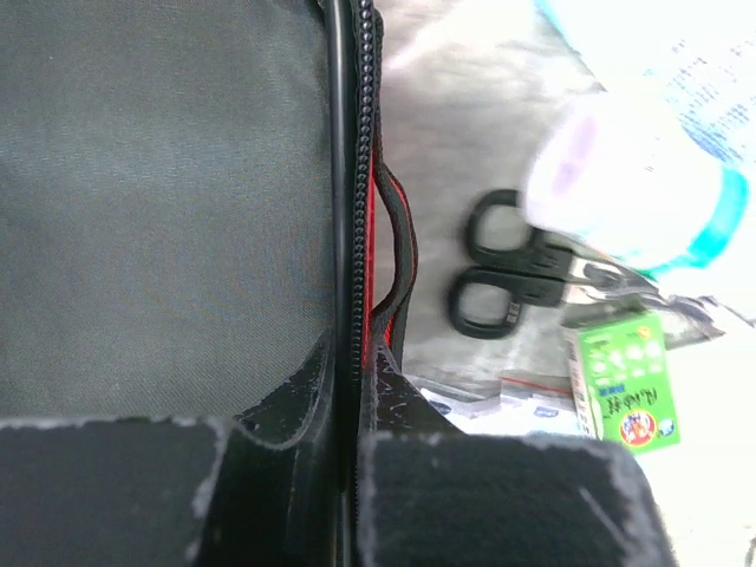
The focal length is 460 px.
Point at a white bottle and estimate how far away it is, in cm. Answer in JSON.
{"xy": [620, 182], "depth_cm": 13.3}
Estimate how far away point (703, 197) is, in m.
0.136
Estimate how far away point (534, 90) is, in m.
0.162
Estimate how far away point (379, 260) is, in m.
0.184
